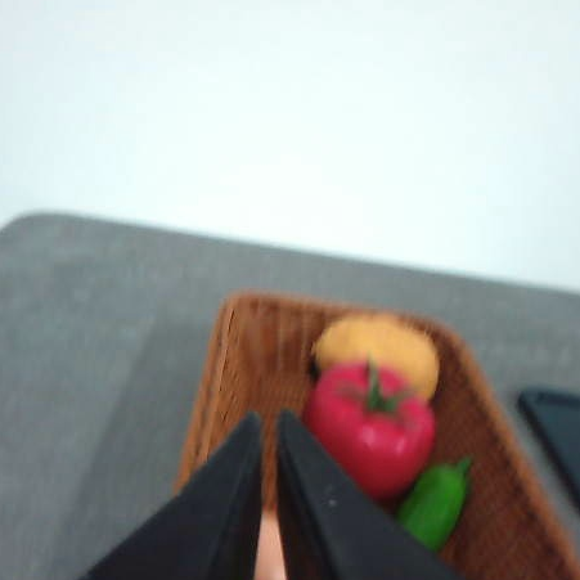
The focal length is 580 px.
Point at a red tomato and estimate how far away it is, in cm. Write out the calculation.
Position in the image: (372, 426)
Opposite edges: (325, 371), (417, 473)
Size in the image = sqrt((417 - 325)^2 + (473 - 371)^2) = 137 px
Physical size: about 7.9 cm
Depth = focal length * physical size / size in the image = 580 * 7.9 / 137 = 33.4 cm
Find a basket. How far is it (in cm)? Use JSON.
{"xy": [509, 542], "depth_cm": 30.9}
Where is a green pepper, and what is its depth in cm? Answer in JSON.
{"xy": [430, 512], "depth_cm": 32.1}
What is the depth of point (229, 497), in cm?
8.7
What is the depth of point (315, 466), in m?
0.096
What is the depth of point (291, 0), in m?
0.650
